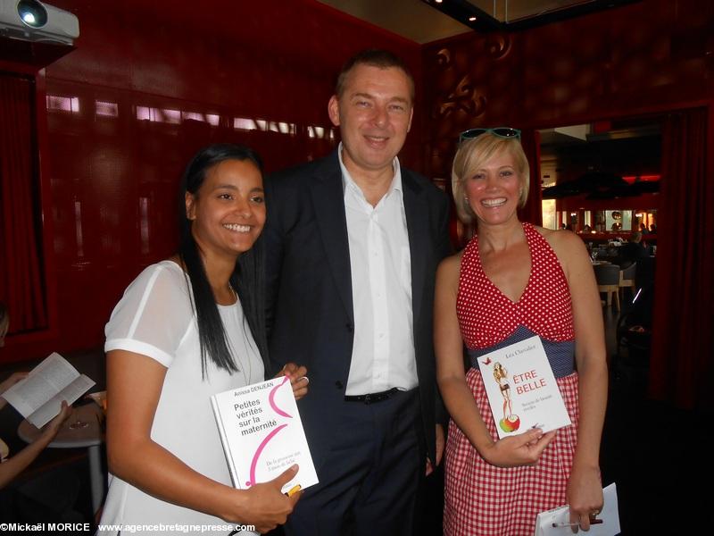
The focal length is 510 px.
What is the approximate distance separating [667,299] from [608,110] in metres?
1.97

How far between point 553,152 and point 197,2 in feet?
33.9

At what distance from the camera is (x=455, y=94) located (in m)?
6.21

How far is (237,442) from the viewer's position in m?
1.16

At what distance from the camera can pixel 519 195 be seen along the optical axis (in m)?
1.79

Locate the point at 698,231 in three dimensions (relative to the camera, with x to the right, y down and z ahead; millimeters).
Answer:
(3256, -345, 4863)

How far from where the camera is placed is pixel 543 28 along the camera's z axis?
5434mm

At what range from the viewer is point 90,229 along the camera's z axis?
3.74 m

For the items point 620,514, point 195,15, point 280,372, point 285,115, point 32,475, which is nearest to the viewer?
point 280,372

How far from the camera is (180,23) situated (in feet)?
13.8

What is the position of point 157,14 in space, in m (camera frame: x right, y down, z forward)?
(-1.58, -2.00, 4.04)

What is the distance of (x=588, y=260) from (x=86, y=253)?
3.44m

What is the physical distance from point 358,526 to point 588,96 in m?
4.90

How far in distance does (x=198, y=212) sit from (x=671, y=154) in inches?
198

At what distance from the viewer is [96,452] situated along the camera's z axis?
286 cm

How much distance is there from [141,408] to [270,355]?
0.77 meters

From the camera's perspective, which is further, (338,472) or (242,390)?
(338,472)

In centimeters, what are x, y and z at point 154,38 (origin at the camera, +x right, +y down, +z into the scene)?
(-160, -181, 403)

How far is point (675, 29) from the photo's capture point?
15.3 ft

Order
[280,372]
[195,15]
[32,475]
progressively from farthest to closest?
[195,15], [32,475], [280,372]

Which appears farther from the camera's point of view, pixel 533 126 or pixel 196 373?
pixel 533 126

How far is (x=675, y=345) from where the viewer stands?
506 centimetres
